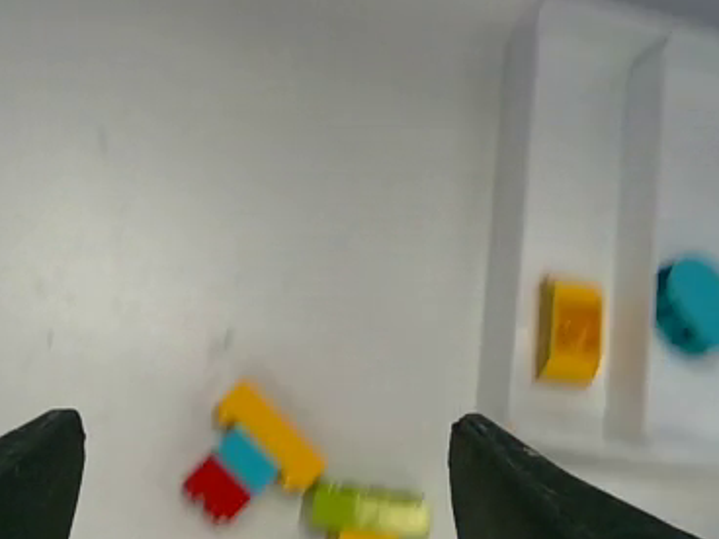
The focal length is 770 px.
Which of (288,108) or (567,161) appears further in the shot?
(567,161)

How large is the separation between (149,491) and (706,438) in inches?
13.28

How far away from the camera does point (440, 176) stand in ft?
1.58

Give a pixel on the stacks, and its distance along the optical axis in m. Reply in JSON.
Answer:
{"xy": [253, 448], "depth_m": 0.379}

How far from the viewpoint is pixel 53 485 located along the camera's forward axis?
0.12 metres

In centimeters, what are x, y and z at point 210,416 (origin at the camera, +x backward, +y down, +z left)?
(-40.7, 8.0, 8.2)

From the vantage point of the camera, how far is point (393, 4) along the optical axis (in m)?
0.50

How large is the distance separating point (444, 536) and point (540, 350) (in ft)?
0.40

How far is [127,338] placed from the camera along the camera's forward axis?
406mm

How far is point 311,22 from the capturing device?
1.587 ft

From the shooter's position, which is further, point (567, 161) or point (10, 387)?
point (567, 161)

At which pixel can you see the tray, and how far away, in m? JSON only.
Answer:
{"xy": [516, 211], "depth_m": 0.476}

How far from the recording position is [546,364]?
0.45 meters

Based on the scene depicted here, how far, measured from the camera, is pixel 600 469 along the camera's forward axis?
0.46 meters

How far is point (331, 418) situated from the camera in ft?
1.40

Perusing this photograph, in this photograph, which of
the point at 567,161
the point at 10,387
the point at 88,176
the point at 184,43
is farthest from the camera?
the point at 567,161

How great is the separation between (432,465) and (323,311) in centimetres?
10.8

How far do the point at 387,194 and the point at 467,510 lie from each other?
0.35 m

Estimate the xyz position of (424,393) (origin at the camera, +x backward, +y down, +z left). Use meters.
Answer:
(-0.444, 0.072, -0.037)
